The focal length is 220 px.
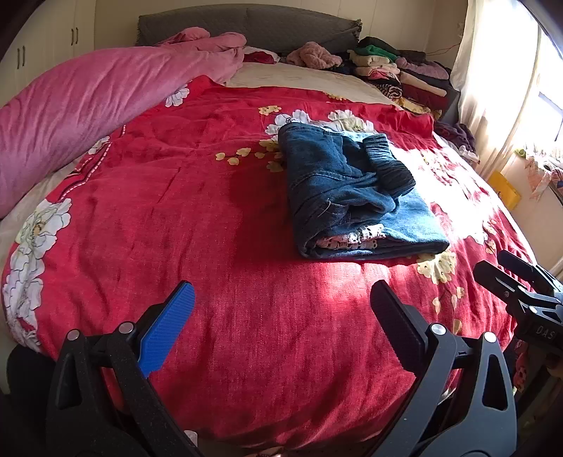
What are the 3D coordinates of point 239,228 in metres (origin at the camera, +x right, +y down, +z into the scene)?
(-0.038, 0.004, 0.197)

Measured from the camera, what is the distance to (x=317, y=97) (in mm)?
502

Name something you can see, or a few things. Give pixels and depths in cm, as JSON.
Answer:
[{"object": "red blanket", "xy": [211, 229], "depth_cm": 19.2}, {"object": "folded pants", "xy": [348, 197], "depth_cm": 15.7}]

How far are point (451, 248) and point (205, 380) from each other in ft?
0.996

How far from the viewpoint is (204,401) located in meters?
0.106

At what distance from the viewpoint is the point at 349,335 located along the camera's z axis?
0.479 ft

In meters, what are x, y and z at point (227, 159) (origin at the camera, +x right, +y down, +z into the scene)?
(-0.069, -0.086, 0.272)

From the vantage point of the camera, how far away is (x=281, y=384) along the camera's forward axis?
0.396 ft

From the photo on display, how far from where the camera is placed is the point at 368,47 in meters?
1.247

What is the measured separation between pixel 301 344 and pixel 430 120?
2.351 feet

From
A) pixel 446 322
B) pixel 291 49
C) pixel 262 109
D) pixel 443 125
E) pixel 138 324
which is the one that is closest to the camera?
pixel 138 324

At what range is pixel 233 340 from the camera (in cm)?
13.4

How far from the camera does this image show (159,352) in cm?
6.6

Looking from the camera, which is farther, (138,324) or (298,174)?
(298,174)

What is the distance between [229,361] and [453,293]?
0.759 ft

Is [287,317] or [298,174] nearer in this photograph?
[287,317]

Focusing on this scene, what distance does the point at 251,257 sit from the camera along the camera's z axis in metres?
0.179

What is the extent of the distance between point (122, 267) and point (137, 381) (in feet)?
0.481
